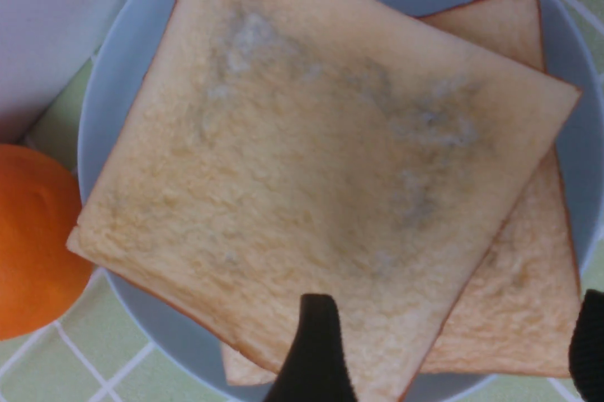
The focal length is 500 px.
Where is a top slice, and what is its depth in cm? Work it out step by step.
Location: (314, 168)
Endpoints: (137, 98), (481, 256)
Apparent size = √((481 − 137)² + (256 − 98)²) = 379 px
Actual size ≈ 10.6 cm
Depth = focal length × actual size / apparent size = 500 × 10.6 / 379 = 14.0 cm
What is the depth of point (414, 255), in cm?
13.9
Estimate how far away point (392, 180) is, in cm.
14.0
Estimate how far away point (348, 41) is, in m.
0.142
